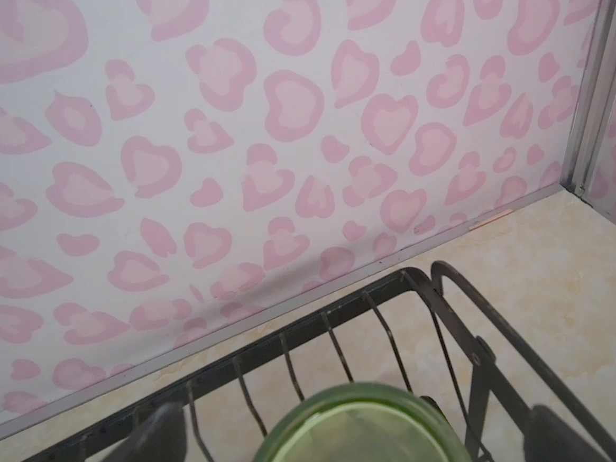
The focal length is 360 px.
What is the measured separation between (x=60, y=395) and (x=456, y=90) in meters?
0.66

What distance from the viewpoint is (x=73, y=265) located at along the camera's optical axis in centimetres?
43.9

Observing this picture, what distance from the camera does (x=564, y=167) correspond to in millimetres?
528

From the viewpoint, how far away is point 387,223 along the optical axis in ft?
1.68

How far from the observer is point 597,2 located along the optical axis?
389 millimetres

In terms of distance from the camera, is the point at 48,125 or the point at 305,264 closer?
the point at 48,125

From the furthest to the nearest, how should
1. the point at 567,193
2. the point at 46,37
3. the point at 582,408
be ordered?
the point at 567,193 → the point at 46,37 → the point at 582,408

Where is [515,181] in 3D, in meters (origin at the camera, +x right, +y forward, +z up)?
(0.329, 0.524, 0.074)

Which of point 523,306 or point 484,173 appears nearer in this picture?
point 523,306

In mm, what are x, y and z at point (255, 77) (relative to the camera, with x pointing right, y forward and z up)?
(-51, 366, 146)

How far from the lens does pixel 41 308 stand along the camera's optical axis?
46.2cm

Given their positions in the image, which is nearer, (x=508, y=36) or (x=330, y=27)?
(x=330, y=27)

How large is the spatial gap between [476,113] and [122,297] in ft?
1.65

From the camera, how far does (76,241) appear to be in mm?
424

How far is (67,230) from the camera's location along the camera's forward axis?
0.41 metres

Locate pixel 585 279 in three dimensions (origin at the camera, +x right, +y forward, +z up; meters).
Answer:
(0.345, 0.402, -0.057)

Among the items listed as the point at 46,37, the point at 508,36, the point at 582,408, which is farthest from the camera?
the point at 508,36

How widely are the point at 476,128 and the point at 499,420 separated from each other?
331 mm

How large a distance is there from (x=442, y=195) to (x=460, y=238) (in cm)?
6.6

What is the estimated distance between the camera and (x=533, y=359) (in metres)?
0.11

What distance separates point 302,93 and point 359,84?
65mm

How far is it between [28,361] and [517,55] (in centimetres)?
71.2

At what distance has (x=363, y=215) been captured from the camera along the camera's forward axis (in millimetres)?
494
